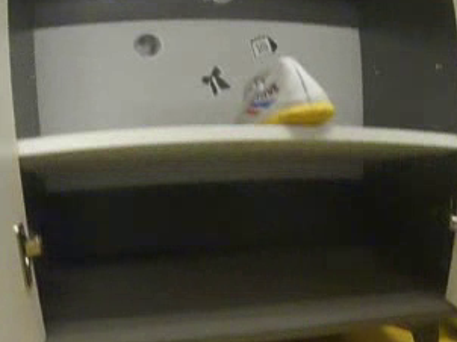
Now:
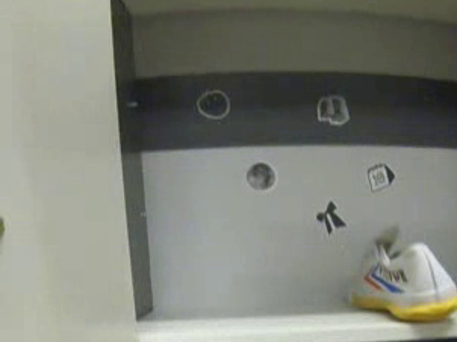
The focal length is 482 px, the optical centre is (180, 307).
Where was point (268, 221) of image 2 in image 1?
[154, 82]
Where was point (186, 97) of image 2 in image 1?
out of view
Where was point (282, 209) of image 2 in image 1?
[167, 72]
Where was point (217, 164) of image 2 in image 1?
[105, 35]
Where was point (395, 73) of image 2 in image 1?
out of view
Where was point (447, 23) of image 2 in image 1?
out of view
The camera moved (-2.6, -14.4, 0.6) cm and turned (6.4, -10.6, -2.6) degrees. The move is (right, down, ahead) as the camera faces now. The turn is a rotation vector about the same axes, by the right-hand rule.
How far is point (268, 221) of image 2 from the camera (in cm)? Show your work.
Same point in image 1: (154, 82)
Lens distortion: too large to triangulate
Estimated depth ≈ 65.1 cm
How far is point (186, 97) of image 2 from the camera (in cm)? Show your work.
Same point in image 1: out of view, so can't triangulate
Estimated depth ≈ 59.7 cm
